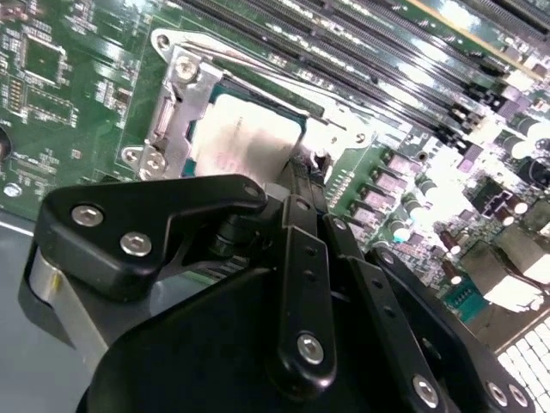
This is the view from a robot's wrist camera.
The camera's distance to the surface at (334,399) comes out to 0.064 m.
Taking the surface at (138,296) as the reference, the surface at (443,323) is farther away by 0.023 m.
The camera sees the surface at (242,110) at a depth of 0.144 m.
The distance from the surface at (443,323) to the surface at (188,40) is 0.136 m.
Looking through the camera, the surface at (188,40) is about 0.137 m away.
